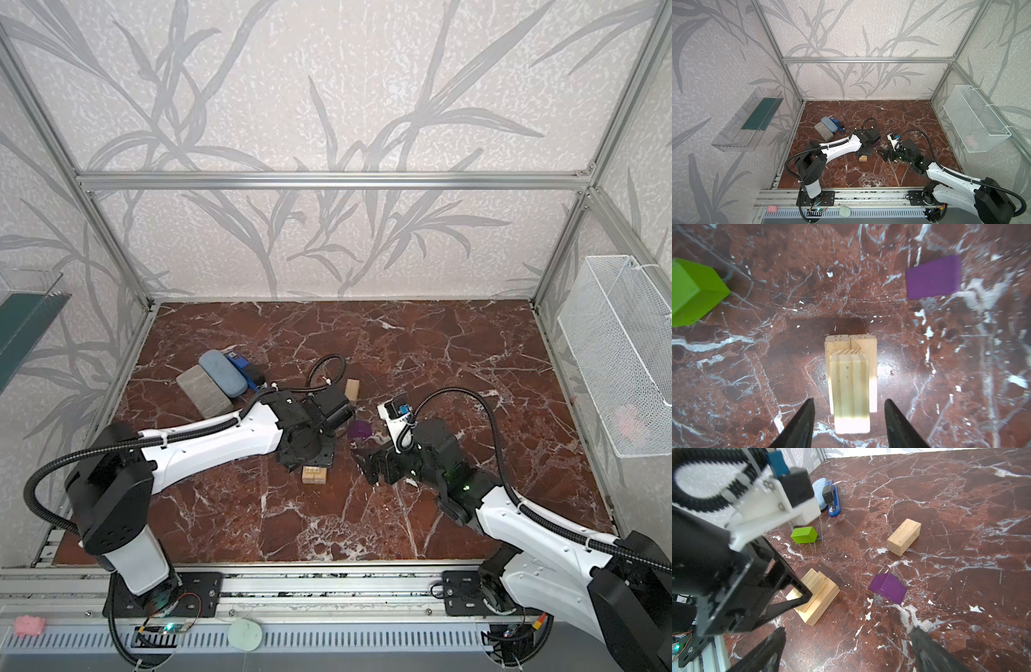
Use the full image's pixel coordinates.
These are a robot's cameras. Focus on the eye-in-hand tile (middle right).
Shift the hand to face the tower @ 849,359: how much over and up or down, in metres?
right 0.000 meters, then up 0.030 meters
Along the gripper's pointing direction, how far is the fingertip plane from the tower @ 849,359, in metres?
0.015 meters
